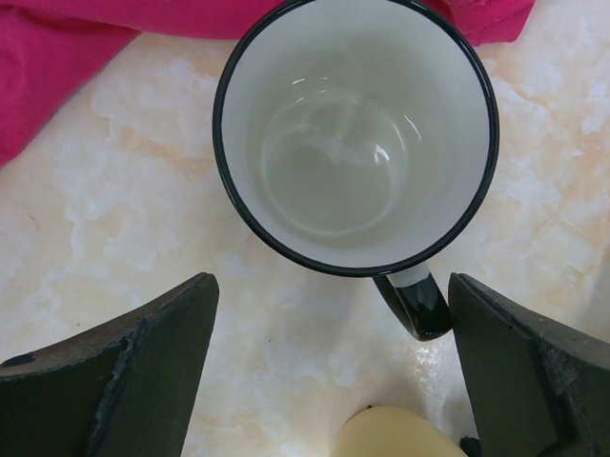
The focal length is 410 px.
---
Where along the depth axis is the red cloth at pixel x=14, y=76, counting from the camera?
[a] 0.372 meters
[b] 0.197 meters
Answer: b
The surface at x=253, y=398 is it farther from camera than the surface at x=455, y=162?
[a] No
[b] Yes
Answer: b
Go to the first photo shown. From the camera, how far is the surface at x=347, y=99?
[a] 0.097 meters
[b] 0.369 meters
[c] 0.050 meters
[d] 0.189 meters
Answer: d
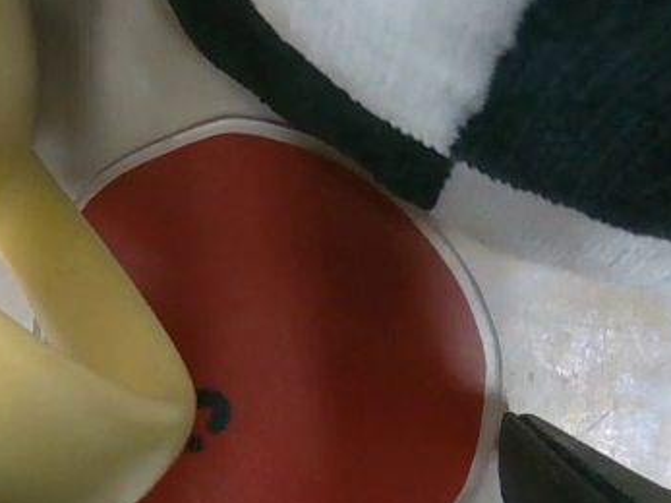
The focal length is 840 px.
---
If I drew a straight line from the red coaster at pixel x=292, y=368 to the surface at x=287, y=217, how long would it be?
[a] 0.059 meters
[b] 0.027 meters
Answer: b
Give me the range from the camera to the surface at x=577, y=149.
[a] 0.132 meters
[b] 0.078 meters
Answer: b
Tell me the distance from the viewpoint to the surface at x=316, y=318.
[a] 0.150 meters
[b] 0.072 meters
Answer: a
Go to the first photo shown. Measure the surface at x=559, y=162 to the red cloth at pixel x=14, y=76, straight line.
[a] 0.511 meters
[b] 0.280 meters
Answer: b
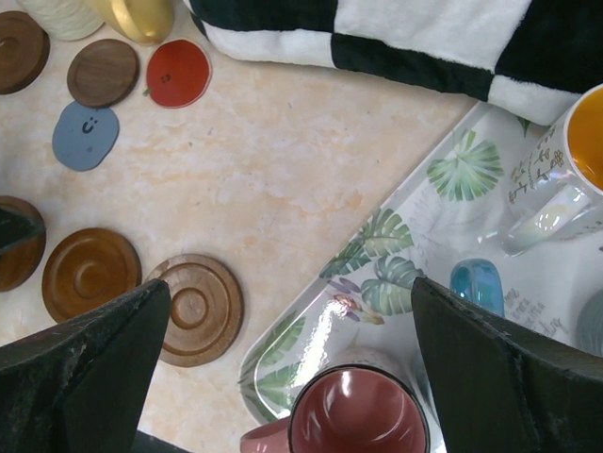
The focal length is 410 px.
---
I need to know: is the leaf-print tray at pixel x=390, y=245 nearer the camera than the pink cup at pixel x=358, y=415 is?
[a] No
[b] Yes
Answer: a
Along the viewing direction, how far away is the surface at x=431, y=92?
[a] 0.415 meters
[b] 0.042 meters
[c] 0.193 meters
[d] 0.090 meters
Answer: a
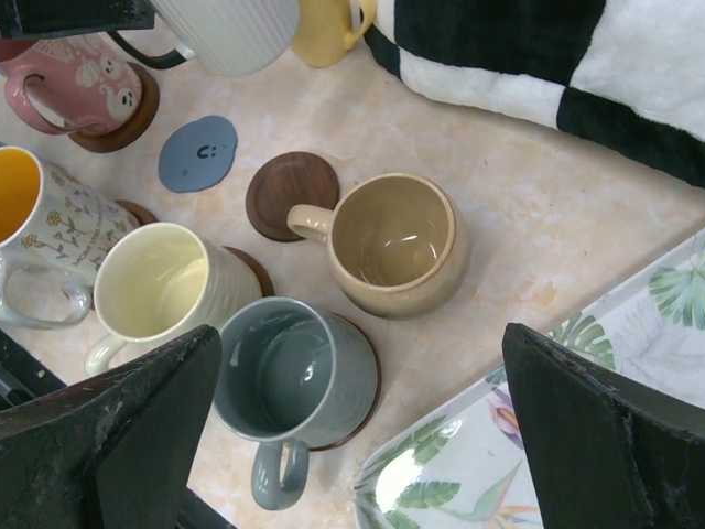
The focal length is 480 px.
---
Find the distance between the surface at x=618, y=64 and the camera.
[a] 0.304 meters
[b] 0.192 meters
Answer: a
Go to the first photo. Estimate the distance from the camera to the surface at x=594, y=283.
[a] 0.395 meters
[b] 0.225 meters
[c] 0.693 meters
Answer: b
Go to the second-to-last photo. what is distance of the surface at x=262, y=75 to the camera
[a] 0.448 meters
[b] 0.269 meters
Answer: a
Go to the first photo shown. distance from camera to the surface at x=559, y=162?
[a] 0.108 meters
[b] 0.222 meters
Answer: b
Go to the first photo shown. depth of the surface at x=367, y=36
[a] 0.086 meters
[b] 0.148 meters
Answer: b
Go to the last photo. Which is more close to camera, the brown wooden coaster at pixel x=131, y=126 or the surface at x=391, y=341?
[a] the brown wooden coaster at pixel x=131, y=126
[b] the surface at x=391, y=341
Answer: b
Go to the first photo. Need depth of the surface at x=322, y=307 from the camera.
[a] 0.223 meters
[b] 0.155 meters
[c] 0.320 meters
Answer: a
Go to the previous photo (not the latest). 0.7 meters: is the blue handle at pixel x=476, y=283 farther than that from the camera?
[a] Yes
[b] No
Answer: b
